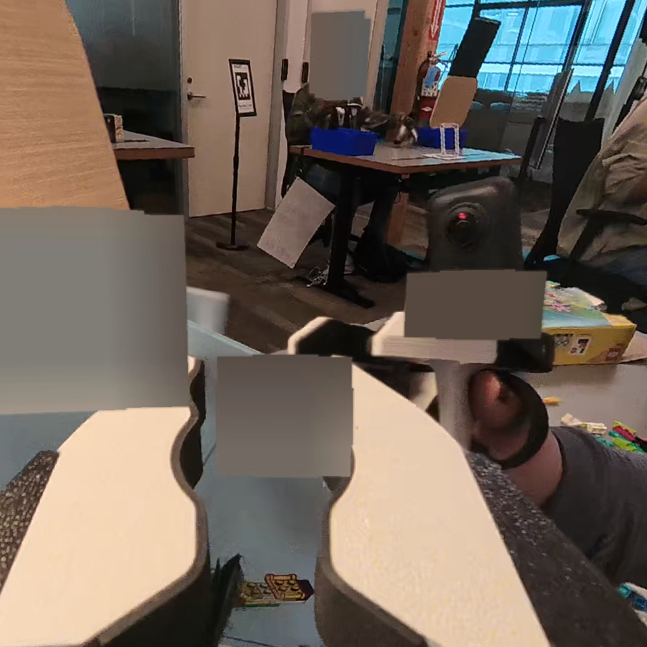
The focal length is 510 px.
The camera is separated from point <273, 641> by 0.190 m.
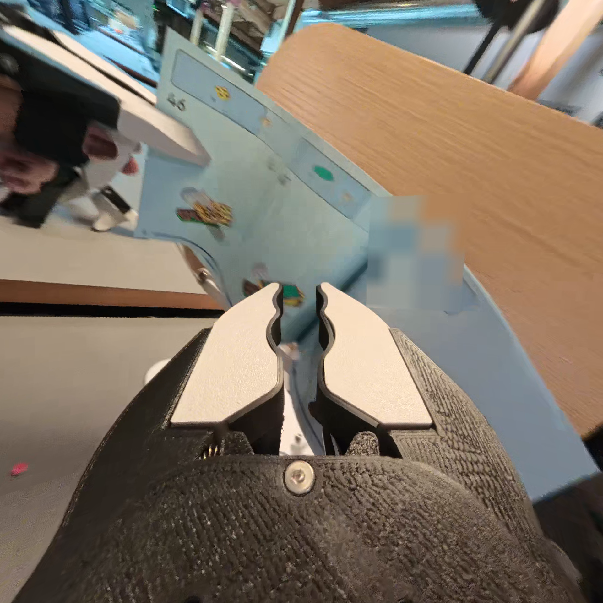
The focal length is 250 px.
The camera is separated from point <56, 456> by 0.217 m.
